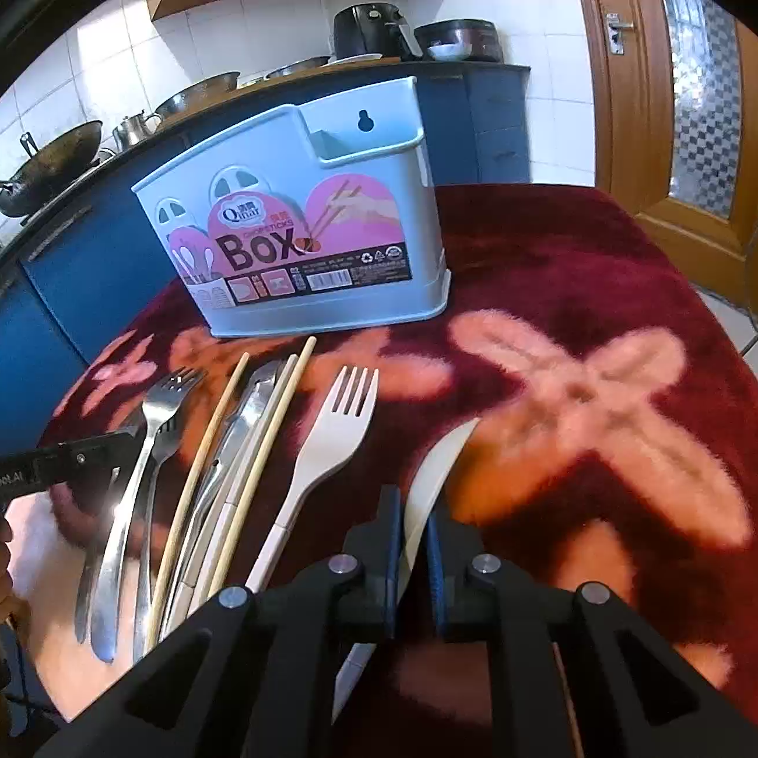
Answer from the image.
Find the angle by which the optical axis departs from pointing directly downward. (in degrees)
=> 50
